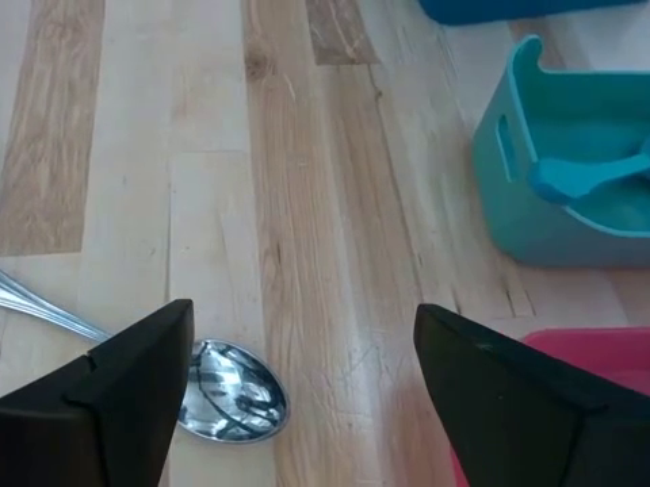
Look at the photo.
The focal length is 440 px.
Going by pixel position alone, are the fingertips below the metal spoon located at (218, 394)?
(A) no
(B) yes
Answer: A
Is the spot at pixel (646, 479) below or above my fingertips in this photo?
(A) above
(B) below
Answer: B
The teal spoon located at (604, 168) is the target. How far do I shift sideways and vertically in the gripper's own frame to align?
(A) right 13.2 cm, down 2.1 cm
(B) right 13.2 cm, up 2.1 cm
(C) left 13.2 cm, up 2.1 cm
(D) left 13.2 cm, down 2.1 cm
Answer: B
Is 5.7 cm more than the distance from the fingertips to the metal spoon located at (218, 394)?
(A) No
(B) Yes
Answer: A
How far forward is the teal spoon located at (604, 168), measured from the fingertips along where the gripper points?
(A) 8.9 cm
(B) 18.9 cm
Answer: A
